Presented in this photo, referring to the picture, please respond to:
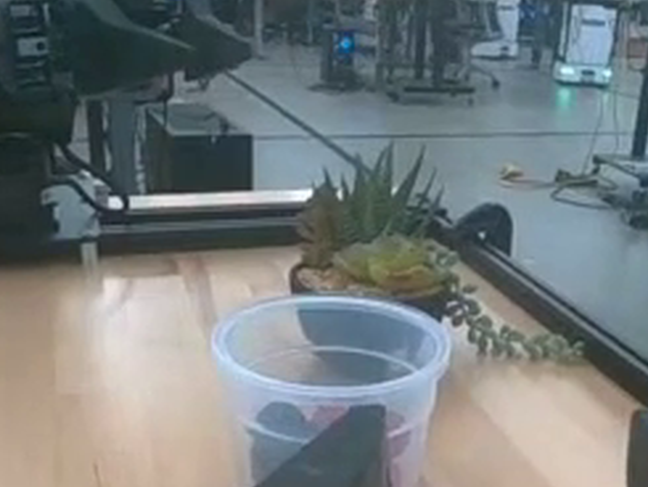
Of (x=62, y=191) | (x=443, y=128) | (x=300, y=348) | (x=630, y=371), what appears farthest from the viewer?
(x=443, y=128)

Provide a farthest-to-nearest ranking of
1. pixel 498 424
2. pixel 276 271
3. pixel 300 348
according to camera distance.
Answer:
pixel 276 271, pixel 498 424, pixel 300 348

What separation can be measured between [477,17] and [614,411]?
4575mm

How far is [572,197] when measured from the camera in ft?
12.509

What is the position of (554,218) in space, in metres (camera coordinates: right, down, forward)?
(0.950, -0.104, 3.527)

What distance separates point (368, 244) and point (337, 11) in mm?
4623

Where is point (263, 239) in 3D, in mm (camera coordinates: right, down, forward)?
(-50, -2, 766)

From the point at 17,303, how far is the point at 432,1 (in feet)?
14.761

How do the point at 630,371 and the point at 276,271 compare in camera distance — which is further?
the point at 276,271

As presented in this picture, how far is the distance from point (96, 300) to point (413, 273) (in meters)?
0.253

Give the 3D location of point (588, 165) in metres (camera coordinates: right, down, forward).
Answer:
(1.208, -0.356, 3.904)

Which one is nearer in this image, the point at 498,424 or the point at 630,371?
the point at 498,424

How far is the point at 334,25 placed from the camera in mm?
4970

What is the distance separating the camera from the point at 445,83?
4.853 m

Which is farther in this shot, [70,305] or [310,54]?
[310,54]

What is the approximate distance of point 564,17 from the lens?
15.608 feet

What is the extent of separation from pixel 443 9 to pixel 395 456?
472.4cm

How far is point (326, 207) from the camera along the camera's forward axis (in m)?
0.556

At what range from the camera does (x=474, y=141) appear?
416.4cm

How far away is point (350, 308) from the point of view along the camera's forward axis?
428 millimetres

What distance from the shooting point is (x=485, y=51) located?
489.2 cm

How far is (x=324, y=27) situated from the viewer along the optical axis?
5.002m

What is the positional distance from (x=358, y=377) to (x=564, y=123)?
4.251 m
